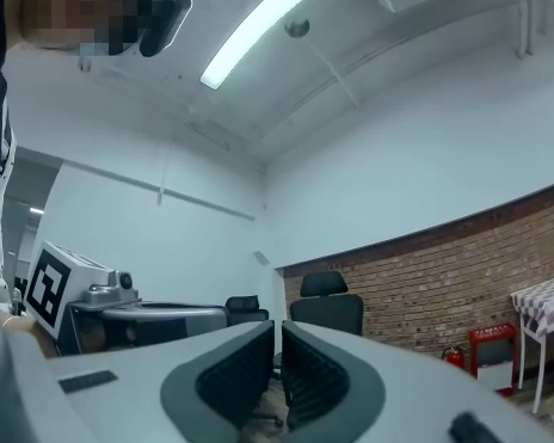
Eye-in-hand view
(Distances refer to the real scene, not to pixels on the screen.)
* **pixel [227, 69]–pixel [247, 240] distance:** 2.0 metres
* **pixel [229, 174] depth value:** 2.5 metres
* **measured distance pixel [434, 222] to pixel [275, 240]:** 1.9 metres
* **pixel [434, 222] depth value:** 1.2 metres
